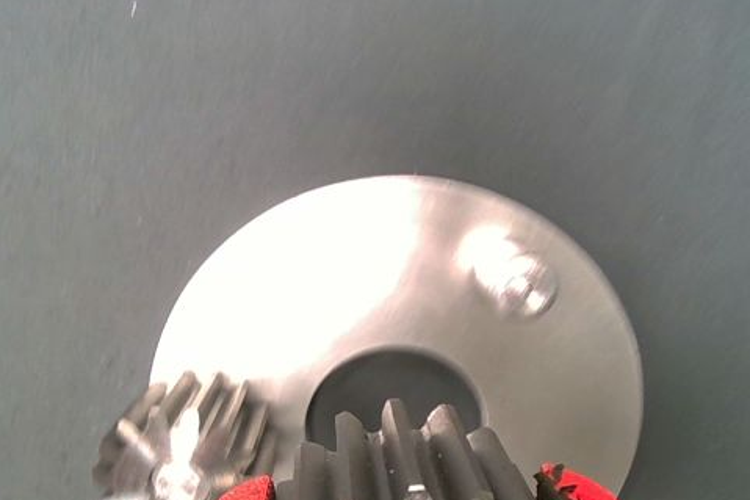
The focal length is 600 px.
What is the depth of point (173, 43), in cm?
14.7
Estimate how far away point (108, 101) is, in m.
0.150
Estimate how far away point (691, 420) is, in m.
0.174
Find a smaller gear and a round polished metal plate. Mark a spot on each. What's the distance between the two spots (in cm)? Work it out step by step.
Smaller gear: pixel (187, 441), depth ≈ 14.2 cm
Round polished metal plate: pixel (437, 268), depth ≈ 15.7 cm
Gap across the image ≈ 7.4 cm
Depth gap = 15.7 - 14.2 = 1.5 cm
Distance = sqrt(gap across the image^2 + depth gap^2) = sqrt(7.4^2 + 1.5^2) = 7.6 cm
